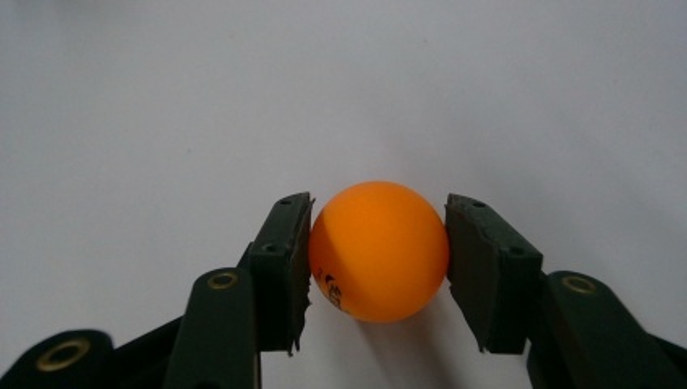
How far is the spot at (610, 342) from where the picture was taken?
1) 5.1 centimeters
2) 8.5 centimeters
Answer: 1
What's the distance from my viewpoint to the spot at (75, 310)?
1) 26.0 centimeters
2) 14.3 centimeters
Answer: 2
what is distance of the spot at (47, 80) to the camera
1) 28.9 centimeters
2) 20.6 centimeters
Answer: 2
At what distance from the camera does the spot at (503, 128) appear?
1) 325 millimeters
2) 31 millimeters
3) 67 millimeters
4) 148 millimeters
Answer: 4
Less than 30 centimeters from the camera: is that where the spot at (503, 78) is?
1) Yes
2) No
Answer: 1
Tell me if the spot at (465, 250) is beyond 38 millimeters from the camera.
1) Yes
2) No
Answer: 1
